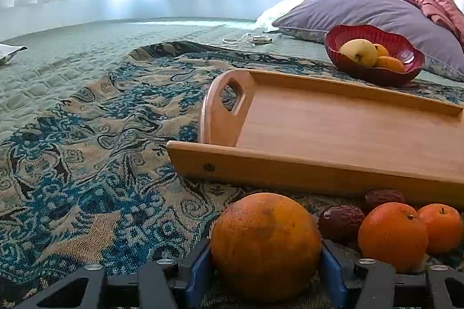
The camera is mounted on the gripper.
Depth check: which is nearer the camera, the blanket at (62, 175) or the orange at (266, 246)? Tell me briefly.
Answer:
Pretty sure it's the orange.
From the blanket at (62, 175), how far is the orange at (266, 246)? Tell me briefly.
Answer:
roughly 7.0 in
How wide does the hand have to open to take the orange at (266, 246)? Tell me briefly.
Answer:
Roughly 1.8 in.
